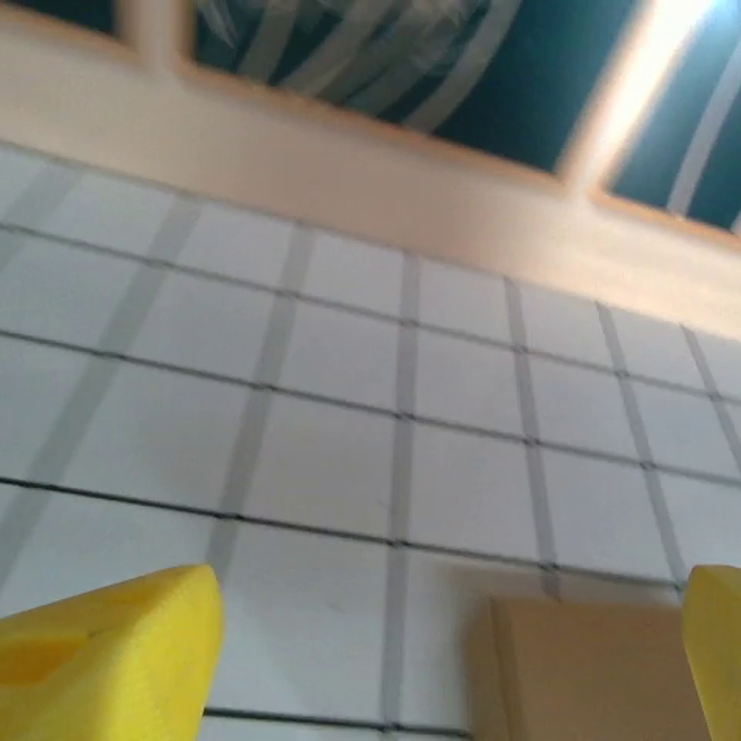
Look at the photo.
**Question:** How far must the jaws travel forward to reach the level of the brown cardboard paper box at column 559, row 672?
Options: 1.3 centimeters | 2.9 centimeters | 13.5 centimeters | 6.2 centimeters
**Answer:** 13.5 centimeters

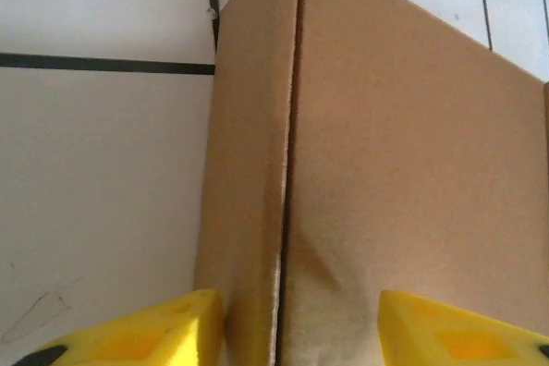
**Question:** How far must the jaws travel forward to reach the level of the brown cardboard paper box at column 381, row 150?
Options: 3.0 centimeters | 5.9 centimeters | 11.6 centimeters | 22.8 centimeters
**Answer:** 3.0 centimeters

